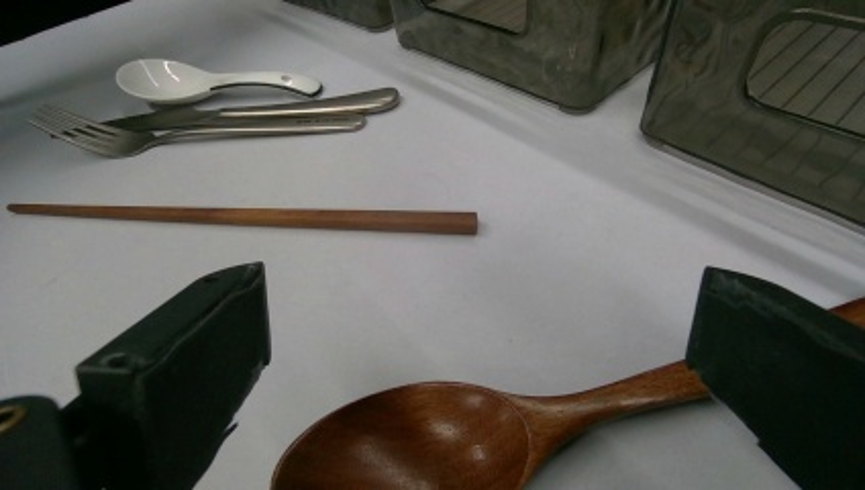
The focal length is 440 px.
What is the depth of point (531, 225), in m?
0.172
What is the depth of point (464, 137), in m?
0.216
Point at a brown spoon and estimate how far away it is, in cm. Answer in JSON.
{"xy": [427, 433], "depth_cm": 11.7}
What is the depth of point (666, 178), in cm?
17.7
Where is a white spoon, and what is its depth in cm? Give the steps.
Pixel: (166, 82)
Endpoints: (117, 81), (319, 81)
Size in the image = 319 − 117 = 202 px
Real size ≈ 13.0 cm
Depth = focal length × real size / size in the image = 440 × 13.0 / 202 = 28.3 cm
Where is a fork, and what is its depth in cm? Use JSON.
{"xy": [107, 139], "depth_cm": 26.4}
